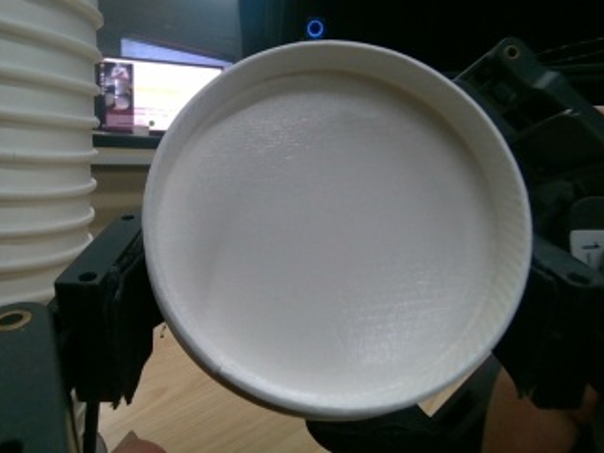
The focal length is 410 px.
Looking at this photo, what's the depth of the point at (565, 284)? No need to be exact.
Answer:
78 mm
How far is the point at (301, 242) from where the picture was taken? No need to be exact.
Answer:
85 mm
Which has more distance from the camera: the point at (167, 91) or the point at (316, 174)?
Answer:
The point at (167, 91)
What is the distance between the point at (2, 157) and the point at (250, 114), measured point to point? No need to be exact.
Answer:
103 mm
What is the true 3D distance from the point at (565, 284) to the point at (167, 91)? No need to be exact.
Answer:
2227 mm
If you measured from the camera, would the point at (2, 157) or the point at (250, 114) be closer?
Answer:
The point at (250, 114)
